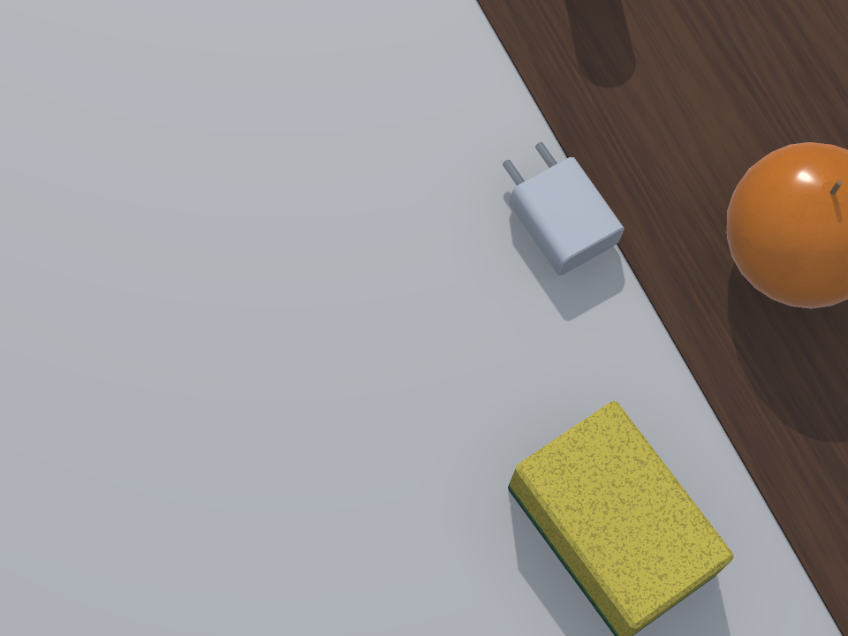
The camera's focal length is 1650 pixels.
Prompt: distance camera the plug @ (564, 213)
A. 31 in B. 147 in C. 14 in D. 67 in
Response: A

Prompt: depth from camera for the sponge @ (618, 520)
A. 52 in B. 28 in
Response: B

Prompt: How much distance lies between the plug @ (564, 213) and pixel (619, 495), point to point?
A. 10 in B. 6 in
Response: B

Prompt: Where along the depth axis is pixel (759, 279), counting from the camera?
A. 6 in B. 14 in C. 30 in D. 65 in
Response: C

Prompt: How far from the camera would you say pixel (589, 552) is?
A. 13 in B. 28 in C. 41 in D. 19 in
Response: B

Prompt: How much distance separates the camera from pixel (26, 634)?
A. 48 in B. 17 in C. 82 in D. 28 in
Response: D

Prompt: Along the viewing direction, how far away is pixel (556, 7)?
A. 71 in B. 16 in C. 33 in
Response: C

